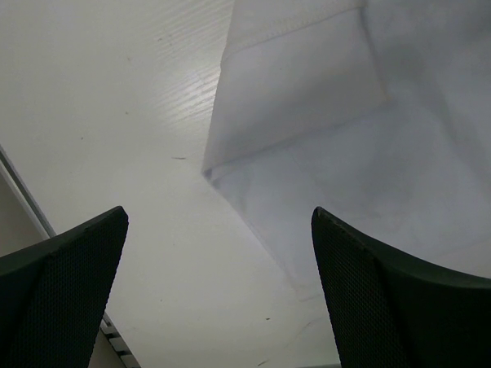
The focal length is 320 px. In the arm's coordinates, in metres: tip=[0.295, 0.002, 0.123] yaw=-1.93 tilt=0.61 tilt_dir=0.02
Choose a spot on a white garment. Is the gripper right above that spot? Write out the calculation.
White garment: pixel (352, 111)
Going straight down, the gripper lands at: (259, 153)
Gap right in the image ≈ 0.065 m
Gap up in the image ≈ 0.035 m
Image right, in the arm's axes = (cos(yaw), sin(yaw)) = (cos(-1.93), sin(-1.93)) = (-0.352, -0.936)
Image up, in the arm's axes = (-sin(yaw), cos(yaw)) = (0.936, -0.352)
Move = gap right * image right + gap up * image up = 0.065 * (-0.352, -0.936) + 0.035 * (0.936, -0.352) = (0.010, -0.073) m
New position = tip + move = (0.295, 0.002) + (0.010, -0.073) = (0.305, -0.071) m
Length of the move = sqrt(0.010^2 + (-0.073)^2) = 0.074 m
Lined up (within 0.02 m)? 0.074 >= 0.02, so no
